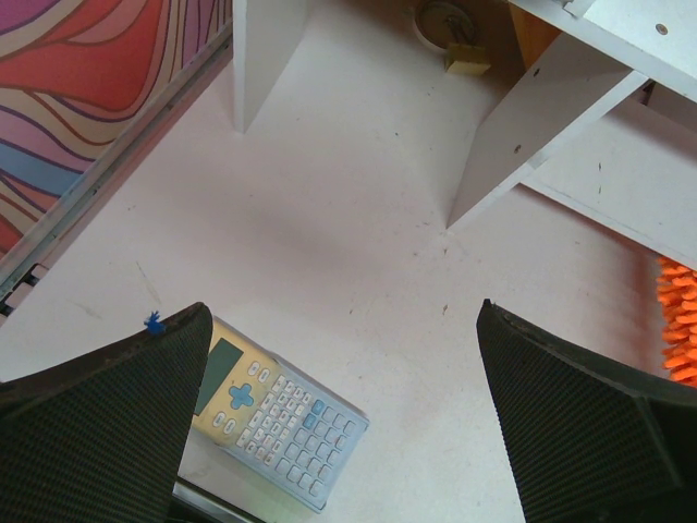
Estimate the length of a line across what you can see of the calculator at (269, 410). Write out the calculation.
Actual size ≈ 8.2 cm
Edge pixels: (238, 459), (297, 369)
Apparent size = √((297 - 238)² + (459 - 369)²) = 108 px
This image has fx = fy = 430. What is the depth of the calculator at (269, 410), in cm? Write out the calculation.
Distance = focal length · actual size / apparent size = 430 · 8.2 / 108 = 32.6 cm
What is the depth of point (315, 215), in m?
0.43
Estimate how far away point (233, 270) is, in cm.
39.1
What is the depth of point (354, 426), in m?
0.36
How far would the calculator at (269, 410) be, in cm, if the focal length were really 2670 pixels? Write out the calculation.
Distance = focal length · actual size / apparent size = 2670 · 8.2 / 108 = 202.7 cm
